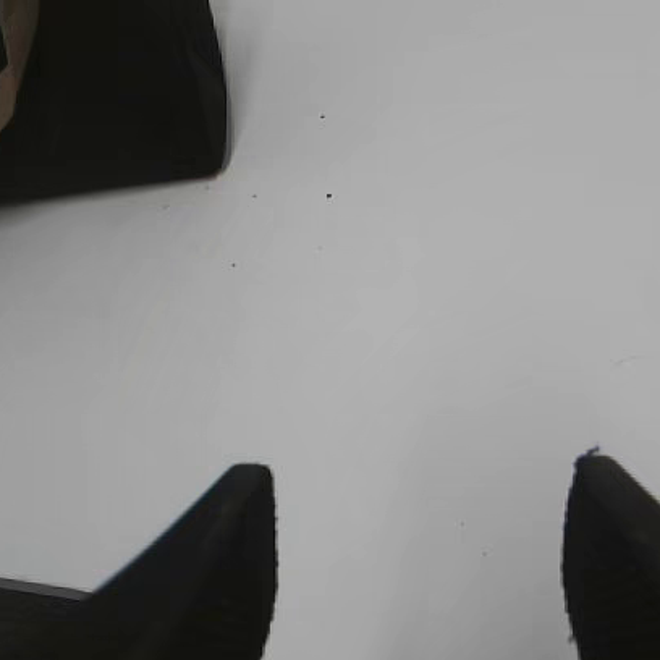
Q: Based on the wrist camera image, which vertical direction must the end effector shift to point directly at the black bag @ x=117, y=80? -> Up.
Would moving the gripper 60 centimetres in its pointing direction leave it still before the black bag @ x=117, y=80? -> No.
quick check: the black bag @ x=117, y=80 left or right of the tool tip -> Left.
